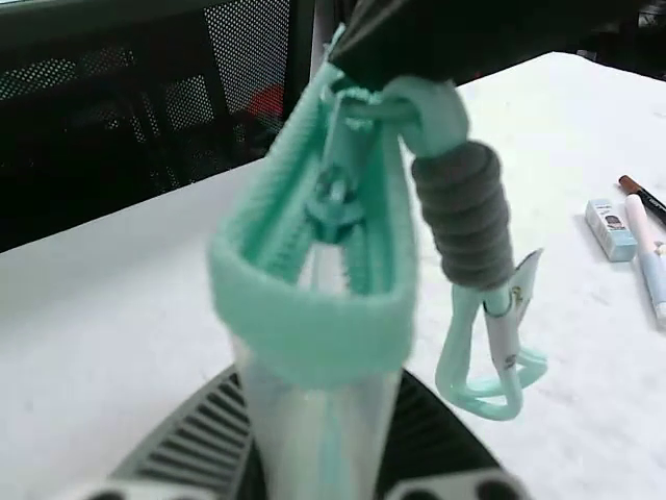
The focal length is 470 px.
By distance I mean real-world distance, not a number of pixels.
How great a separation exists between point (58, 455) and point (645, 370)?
34.3 cm

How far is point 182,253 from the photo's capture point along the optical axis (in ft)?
1.289

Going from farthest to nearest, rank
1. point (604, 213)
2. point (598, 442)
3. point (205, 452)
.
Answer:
point (604, 213) → point (598, 442) → point (205, 452)

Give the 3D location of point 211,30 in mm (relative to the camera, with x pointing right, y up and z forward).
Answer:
(-139, 255, 540)

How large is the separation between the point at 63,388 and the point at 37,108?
1.085 ft

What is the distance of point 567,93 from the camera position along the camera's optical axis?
1.891 feet

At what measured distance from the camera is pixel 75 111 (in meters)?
0.514

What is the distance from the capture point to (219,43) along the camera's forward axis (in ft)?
1.819

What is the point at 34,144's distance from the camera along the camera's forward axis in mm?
512

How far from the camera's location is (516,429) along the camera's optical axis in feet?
0.846

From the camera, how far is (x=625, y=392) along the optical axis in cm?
26.3

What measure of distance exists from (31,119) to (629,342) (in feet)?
1.882

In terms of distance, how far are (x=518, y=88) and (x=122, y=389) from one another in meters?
0.559

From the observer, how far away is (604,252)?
35.3 centimetres

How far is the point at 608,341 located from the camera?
0.290 m

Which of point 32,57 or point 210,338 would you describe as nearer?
point 210,338

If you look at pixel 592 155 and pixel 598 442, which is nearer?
pixel 598 442

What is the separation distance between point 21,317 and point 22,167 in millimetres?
230

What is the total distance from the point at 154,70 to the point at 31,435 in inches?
15.74

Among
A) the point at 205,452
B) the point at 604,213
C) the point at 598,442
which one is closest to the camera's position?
the point at 205,452

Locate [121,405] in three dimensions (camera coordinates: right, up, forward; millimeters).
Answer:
(-131, -94, 292)

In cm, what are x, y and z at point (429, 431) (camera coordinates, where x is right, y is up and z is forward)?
(2.7, -5.0, 13.3)

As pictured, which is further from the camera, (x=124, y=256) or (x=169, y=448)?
(x=124, y=256)
